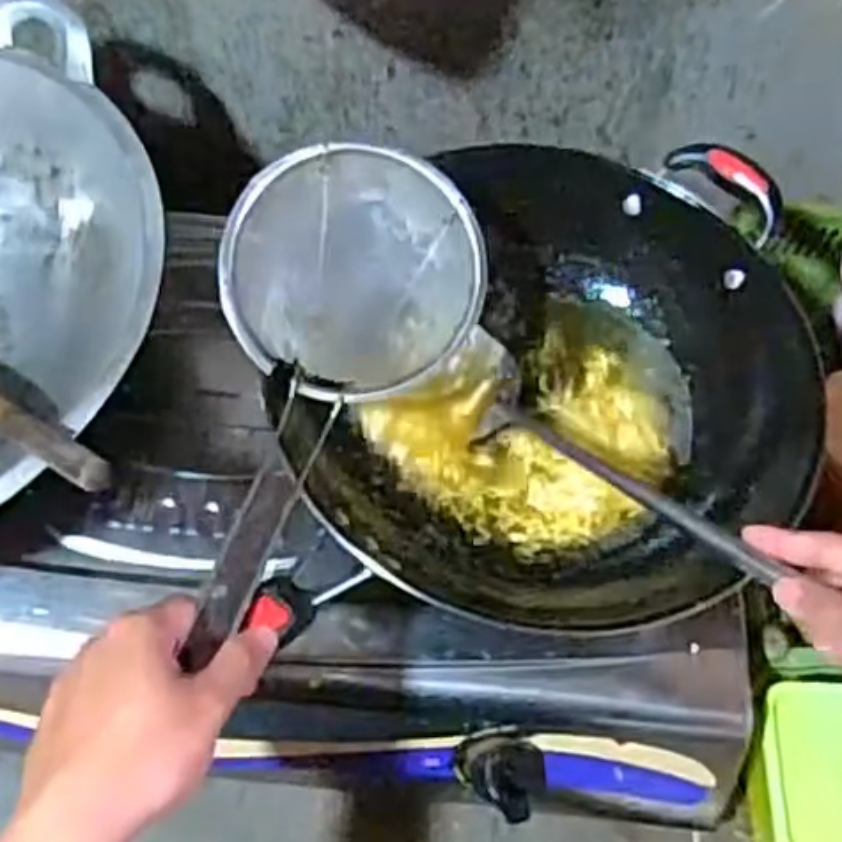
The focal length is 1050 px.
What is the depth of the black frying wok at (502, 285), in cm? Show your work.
Opposite edges: (232, 332), (811, 332)
Actual size ≈ 34.4 cm
Apparent size = 811 - 232 = 579 px
Depth = focal length · actual size / apparent size = 1050 · 34.4 / 579 = 62.4 cm
